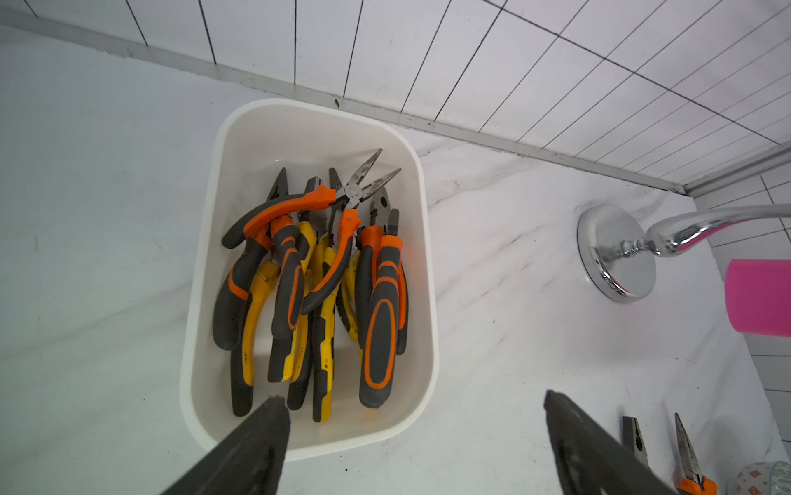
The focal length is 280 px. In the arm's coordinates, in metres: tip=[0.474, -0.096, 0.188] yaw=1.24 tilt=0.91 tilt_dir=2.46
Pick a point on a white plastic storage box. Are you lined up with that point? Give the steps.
White plastic storage box: pixel (306, 138)
Where the gripper would land if lowered vertically: (330, 378)
Offset right in the picture: about -0.046 m
Offset up in the picture: about 0.200 m
Picture right, in the arm's axes = (cos(yaw), sin(yaw)) = (cos(1.24), sin(1.24)) = (0.325, 0.946)
Picture up, in the arm's axes = (-sin(yaw), cos(yaw)) = (-0.946, 0.325)
Move = offset right * picture right + offset up * picture up = -0.046 * (0.325, 0.946) + 0.200 * (-0.946, 0.325) = (-0.204, 0.021) m
Goal = tip + move = (0.474, -0.096) + (-0.204, 0.021) = (0.270, -0.075) m
Distance to move = sqrt((-0.204)^2 + 0.021^2) = 0.205 m
Lined up (within 0.02 m)? 0.205 >= 0.02, so no
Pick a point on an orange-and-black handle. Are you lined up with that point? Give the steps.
Orange-and-black handle: pixel (235, 291)
Where the gripper would land if lowered vertically: (330, 378)
Offset right in the picture: about -0.078 m
Offset up in the picture: about 0.058 m
Picture right, in the arm's axes = (cos(yaw), sin(yaw)) = (cos(1.24), sin(1.24)) = (0.325, 0.946)
Picture up, in the arm's axes = (-sin(yaw), cos(yaw)) = (-0.946, 0.325)
Move = offset right * picture right + offset up * picture up = -0.078 * (0.325, 0.946) + 0.058 * (-0.946, 0.325) = (-0.080, -0.055) m
Goal = tip + move = (0.474, -0.096) + (-0.080, -0.055) = (0.394, -0.151) m
Distance to move = sqrt((-0.080)^2 + (-0.055)^2) = 0.097 m
Lined up (within 0.02 m)? 0.097 >= 0.02, so no
